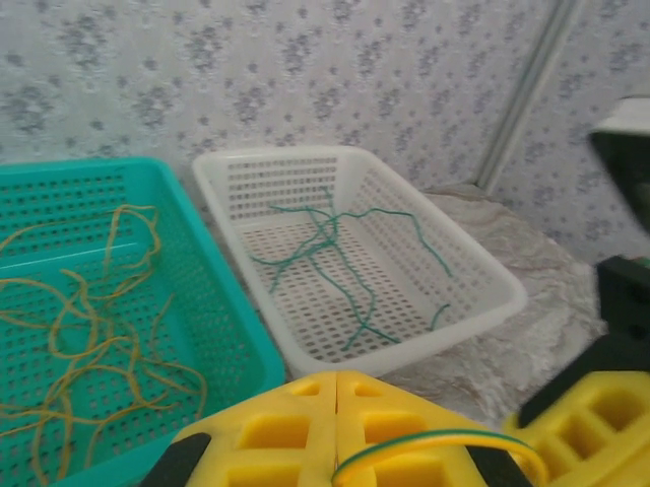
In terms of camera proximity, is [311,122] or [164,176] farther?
[311,122]

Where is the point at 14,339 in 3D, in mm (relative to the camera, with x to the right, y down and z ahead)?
(-290, 88, 362)

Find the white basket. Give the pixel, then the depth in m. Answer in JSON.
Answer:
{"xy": [427, 340], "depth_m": 0.323}

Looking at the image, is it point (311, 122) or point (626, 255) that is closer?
point (311, 122)

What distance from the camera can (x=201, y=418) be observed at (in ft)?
1.106

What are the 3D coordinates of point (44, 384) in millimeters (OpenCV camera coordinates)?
(-243, 119, 335)

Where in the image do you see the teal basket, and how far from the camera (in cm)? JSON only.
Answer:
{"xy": [229, 325], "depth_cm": 32.2}

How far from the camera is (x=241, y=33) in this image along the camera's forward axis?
0.447 meters

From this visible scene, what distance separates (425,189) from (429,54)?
0.272 meters

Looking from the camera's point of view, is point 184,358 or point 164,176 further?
point 164,176

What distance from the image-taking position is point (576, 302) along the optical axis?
1.891ft

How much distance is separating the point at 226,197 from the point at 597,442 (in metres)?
0.491

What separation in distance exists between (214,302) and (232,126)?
262mm

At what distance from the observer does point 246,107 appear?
1.651ft

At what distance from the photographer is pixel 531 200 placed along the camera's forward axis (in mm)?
802

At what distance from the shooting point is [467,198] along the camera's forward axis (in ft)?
2.547

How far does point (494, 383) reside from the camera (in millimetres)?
434

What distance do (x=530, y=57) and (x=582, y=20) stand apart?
0.292 feet

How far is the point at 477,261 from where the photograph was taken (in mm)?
440
